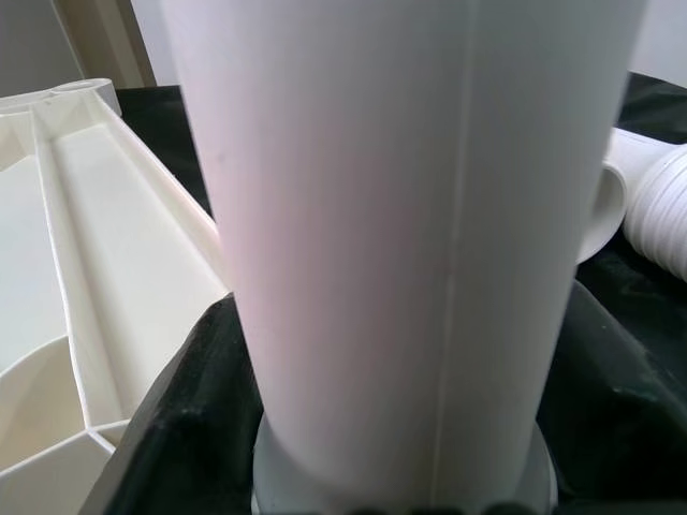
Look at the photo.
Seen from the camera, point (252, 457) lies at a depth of 6.2 cm.
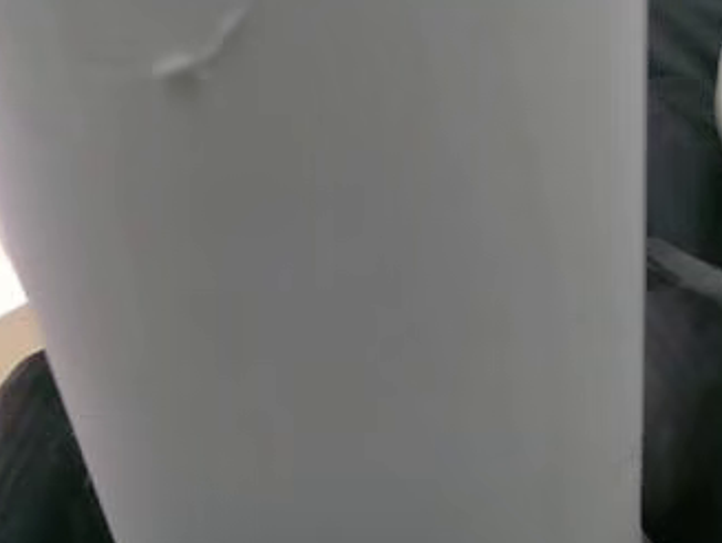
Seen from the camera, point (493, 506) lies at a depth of 5.5 cm.
